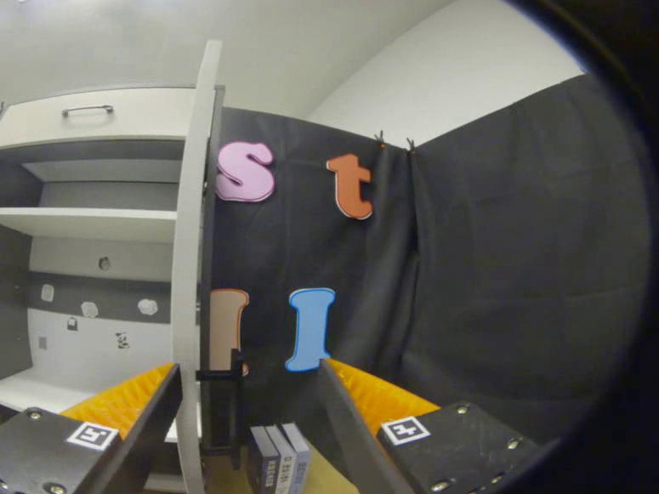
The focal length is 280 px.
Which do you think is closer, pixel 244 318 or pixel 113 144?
pixel 113 144

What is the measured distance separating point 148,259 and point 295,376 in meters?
0.617

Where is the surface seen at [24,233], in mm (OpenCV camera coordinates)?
(-743, -48, 352)

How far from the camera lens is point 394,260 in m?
0.934

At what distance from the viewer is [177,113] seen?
15.66 inches

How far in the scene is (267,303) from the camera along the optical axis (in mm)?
776

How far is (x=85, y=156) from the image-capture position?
352mm

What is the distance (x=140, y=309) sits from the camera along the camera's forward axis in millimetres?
568

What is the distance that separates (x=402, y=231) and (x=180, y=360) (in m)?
0.916

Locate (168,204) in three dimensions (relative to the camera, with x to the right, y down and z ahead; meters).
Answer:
(-0.406, -0.130, 0.603)

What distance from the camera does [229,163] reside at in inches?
30.65

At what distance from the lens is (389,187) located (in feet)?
3.291

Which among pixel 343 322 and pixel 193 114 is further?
pixel 343 322

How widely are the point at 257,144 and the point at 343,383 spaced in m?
0.880

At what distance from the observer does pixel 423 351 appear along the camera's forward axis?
0.873 metres

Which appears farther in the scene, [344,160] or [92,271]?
[344,160]

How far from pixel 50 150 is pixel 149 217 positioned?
295 mm

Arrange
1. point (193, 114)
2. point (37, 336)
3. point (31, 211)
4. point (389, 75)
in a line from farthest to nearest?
point (389, 75), point (37, 336), point (31, 211), point (193, 114)

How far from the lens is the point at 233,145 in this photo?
2.612 ft

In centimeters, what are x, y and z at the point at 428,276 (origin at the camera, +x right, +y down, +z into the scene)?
(36.3, 11.4, 93.2)

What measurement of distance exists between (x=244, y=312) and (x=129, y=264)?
366 millimetres

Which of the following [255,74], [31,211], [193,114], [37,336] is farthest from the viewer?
[255,74]

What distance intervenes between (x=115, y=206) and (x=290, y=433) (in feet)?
2.636
